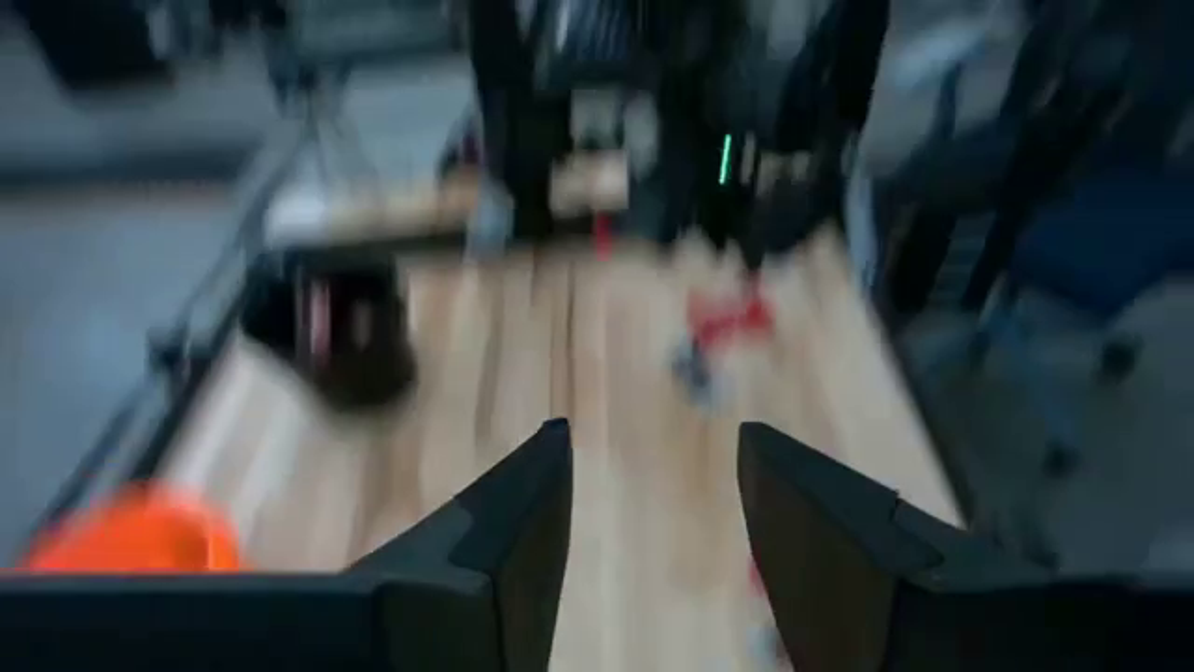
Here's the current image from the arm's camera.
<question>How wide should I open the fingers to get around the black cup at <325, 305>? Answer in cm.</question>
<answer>14.6 cm</answer>
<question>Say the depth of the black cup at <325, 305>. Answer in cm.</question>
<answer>61.6 cm</answer>
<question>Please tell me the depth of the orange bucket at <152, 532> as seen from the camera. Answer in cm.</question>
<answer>44.8 cm</answer>
